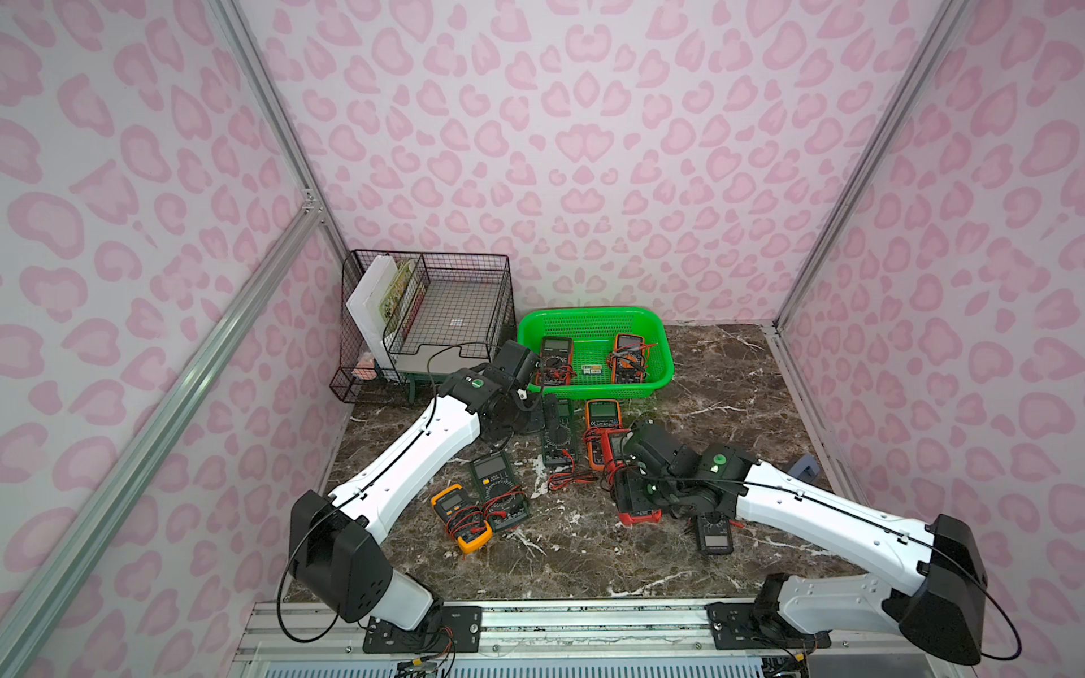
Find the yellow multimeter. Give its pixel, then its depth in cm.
(463, 521), 82.6 cm
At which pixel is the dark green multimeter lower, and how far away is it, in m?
(500, 483), 0.893 m
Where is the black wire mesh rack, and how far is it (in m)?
(406, 312), 0.984 m
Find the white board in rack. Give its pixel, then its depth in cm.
(364, 304), 90.6 cm
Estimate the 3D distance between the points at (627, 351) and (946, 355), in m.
0.617
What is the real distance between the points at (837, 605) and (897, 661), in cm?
35.3
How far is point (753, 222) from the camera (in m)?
1.026
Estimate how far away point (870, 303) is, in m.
0.936
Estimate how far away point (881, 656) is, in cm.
72.4
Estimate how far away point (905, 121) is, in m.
0.815
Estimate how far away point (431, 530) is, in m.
0.865
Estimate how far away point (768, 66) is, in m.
0.788
